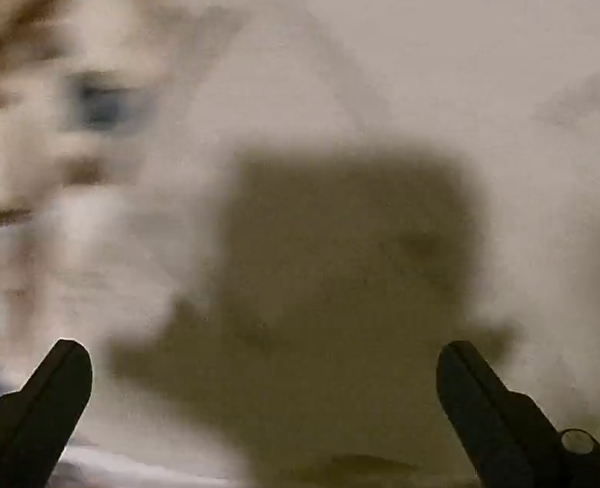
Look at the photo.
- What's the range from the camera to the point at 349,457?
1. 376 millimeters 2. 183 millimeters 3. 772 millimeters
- 2
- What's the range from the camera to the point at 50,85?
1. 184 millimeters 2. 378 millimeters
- 1
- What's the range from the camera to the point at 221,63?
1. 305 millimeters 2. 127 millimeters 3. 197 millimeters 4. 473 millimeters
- 3
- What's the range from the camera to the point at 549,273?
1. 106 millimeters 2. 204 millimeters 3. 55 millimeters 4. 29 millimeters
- 2
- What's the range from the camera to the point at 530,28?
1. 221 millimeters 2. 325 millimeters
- 1
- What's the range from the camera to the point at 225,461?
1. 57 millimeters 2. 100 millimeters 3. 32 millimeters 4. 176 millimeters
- 4
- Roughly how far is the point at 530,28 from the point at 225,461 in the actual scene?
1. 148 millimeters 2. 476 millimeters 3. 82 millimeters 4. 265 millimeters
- 4
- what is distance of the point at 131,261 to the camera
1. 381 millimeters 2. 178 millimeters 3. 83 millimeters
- 2
